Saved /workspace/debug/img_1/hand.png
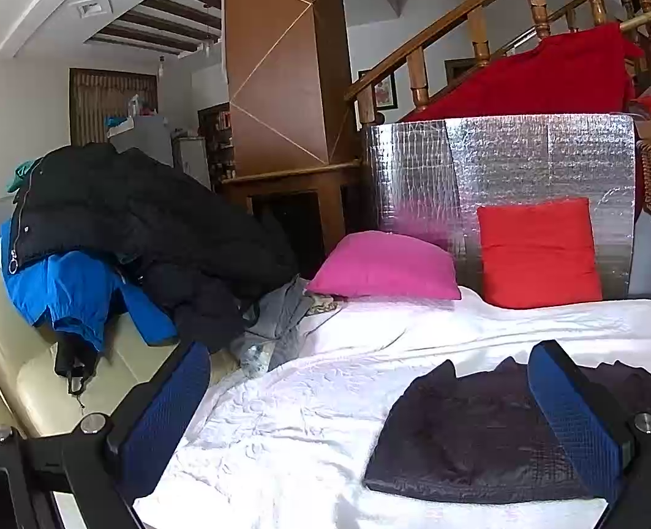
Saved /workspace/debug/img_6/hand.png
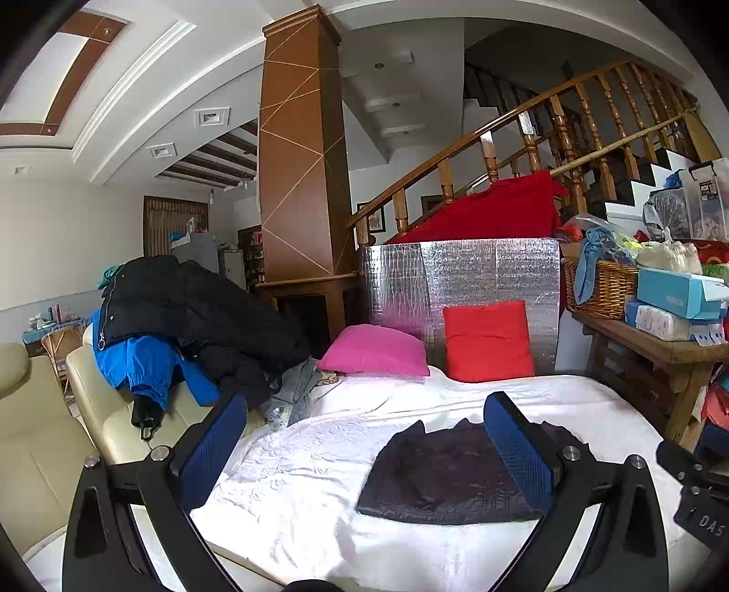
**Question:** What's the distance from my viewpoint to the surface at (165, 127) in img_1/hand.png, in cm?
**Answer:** 443.4 centimeters.

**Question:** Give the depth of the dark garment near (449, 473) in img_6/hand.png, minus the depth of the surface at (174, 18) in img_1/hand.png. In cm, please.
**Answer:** -300.3 centimeters.

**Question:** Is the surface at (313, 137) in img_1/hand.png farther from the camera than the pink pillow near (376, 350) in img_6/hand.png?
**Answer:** Yes.

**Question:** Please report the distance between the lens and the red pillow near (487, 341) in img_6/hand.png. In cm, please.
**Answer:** 114.2 centimeters.

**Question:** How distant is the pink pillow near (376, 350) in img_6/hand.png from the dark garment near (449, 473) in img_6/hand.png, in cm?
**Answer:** 56.6 centimeters.

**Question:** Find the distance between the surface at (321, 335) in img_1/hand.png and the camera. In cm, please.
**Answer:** 99.2 centimeters.

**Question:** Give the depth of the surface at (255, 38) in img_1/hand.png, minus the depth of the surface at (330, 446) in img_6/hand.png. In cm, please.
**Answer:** 44.2 centimeters.

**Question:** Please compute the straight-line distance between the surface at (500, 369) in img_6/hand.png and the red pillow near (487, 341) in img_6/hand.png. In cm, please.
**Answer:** 14.3 centimeters.

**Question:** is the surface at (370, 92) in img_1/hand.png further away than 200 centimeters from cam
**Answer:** No.

